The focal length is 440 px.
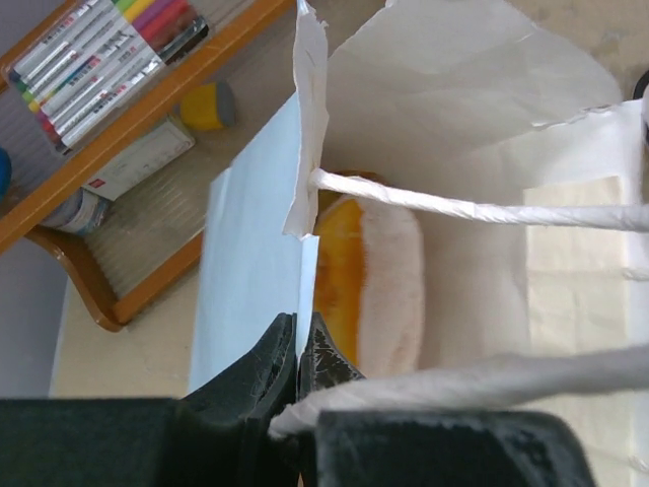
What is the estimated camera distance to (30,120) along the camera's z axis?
34.0 centimetres

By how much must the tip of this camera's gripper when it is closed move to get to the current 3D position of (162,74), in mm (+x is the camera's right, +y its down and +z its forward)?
(-109, -147, 165)

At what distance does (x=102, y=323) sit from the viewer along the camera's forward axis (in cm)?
41.8

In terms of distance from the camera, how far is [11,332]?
1.468 feet

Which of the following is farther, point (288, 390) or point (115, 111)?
point (115, 111)

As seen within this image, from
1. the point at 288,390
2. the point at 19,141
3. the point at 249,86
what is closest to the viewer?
the point at 288,390

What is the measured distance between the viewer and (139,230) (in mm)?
470

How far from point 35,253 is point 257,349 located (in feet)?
1.557

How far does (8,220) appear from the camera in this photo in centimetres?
31.7

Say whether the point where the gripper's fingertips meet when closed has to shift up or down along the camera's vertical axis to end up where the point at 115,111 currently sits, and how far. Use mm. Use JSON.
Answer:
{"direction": "up", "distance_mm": 120}

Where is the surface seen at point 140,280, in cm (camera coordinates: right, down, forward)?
(-19.4, 3.9, 45.9)

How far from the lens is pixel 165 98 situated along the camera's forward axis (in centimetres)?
30.9

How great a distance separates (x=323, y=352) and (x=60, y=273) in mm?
505

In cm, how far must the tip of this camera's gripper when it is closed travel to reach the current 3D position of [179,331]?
32.9

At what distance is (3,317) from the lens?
43.9 centimetres

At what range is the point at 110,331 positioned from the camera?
0.457m

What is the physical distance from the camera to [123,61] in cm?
31.6

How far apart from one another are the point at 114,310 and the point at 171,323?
57mm

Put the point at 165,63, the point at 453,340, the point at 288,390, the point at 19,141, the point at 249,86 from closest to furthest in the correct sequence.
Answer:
the point at 288,390 < the point at 453,340 < the point at 165,63 < the point at 19,141 < the point at 249,86

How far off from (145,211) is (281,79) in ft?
0.673

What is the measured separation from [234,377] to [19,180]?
1.091ft

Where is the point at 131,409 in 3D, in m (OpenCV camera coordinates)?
(-0.015, 0.012, 0.033)

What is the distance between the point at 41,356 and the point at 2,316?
6.7cm

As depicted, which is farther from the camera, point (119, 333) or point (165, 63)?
point (119, 333)

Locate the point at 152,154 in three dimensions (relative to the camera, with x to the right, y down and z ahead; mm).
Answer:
(-172, -88, 435)

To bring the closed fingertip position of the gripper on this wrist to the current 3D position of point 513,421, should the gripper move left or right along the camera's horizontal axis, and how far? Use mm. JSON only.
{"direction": "right", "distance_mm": 21}
